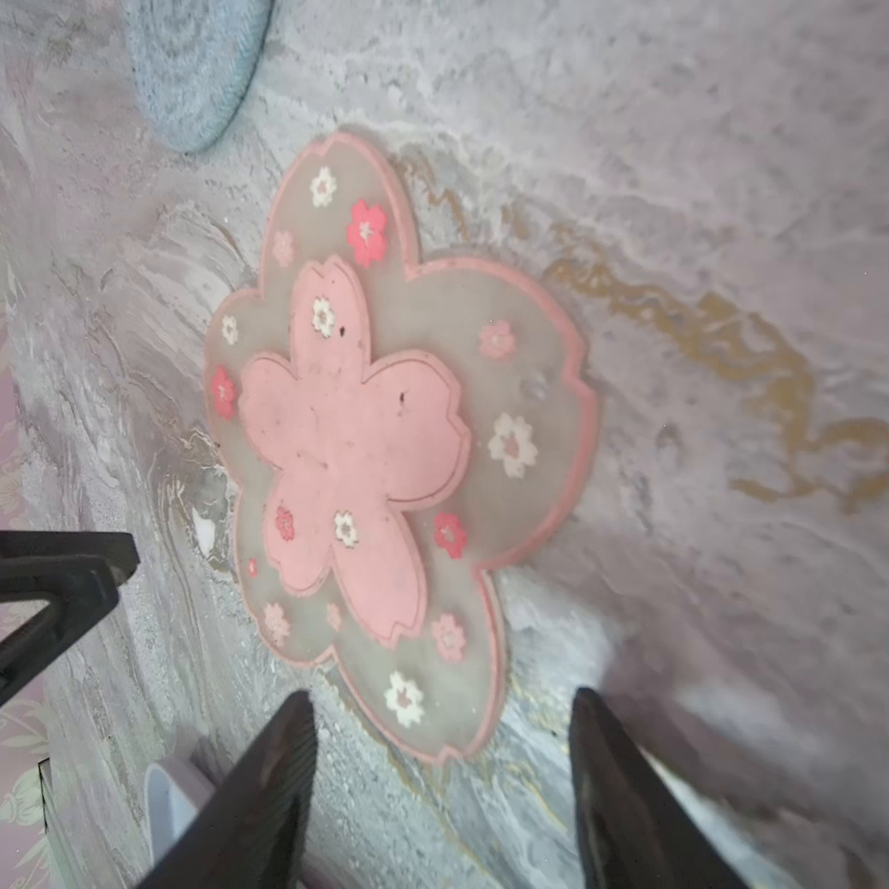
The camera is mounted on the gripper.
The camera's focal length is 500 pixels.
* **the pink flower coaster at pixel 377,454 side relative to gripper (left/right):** left
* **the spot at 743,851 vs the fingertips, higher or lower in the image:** lower
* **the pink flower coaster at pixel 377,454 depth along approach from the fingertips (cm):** 5.6
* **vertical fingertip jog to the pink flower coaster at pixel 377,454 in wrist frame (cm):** 2.2 up
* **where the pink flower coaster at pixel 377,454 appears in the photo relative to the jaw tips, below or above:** above
